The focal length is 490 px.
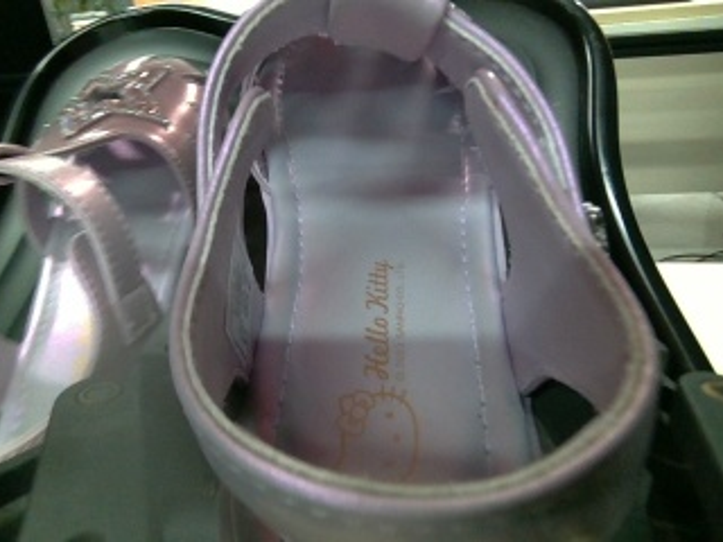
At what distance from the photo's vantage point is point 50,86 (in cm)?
22.1

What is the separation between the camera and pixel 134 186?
166mm

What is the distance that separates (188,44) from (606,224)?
18.9 cm

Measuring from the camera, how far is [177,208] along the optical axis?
0.168 metres

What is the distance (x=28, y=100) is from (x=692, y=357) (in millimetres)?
275

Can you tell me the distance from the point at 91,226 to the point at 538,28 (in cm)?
21.2

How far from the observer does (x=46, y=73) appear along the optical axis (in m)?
0.223

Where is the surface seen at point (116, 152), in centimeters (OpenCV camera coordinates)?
(-8.2, -4.0, 15.9)

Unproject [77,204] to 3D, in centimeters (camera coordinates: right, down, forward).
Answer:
(-6.5, -1.5, 10.9)

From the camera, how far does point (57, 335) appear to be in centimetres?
15.1

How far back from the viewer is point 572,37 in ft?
0.715

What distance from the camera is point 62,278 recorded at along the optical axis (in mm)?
161

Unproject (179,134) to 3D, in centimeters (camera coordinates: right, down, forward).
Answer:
(-5.8, -4.4, 15.4)

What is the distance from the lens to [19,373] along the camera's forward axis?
0.145 metres

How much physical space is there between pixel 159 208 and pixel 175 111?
3.4cm

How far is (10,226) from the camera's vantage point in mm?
187
